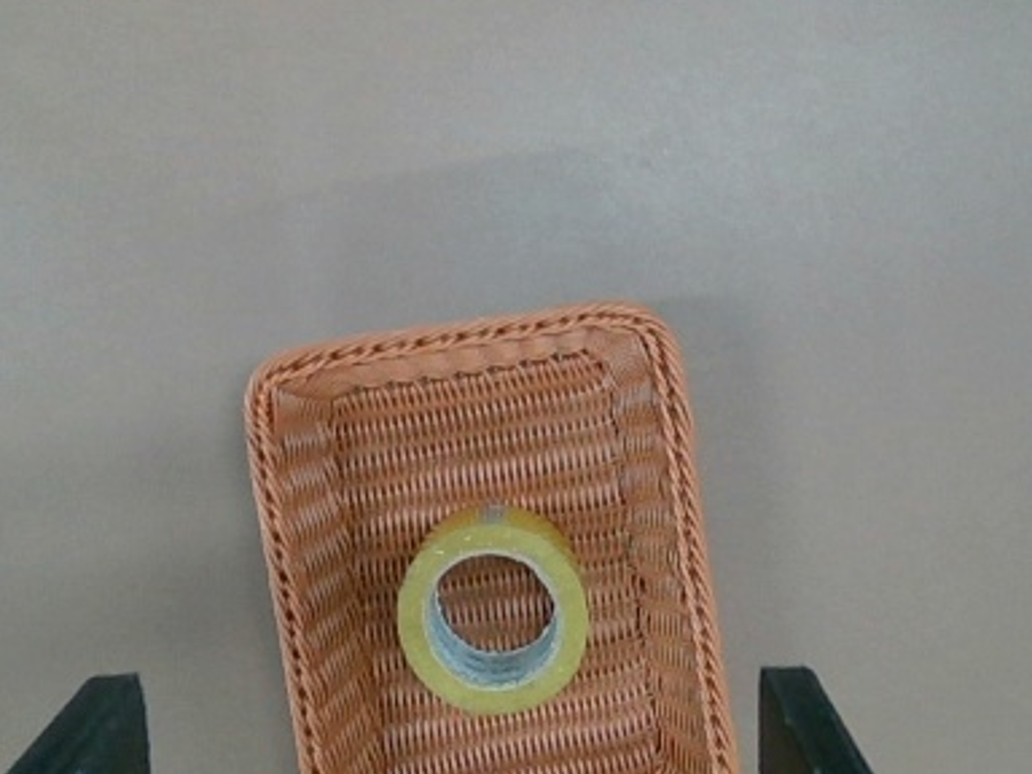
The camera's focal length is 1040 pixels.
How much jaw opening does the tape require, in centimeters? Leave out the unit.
10.7
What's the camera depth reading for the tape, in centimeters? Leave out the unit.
60.6
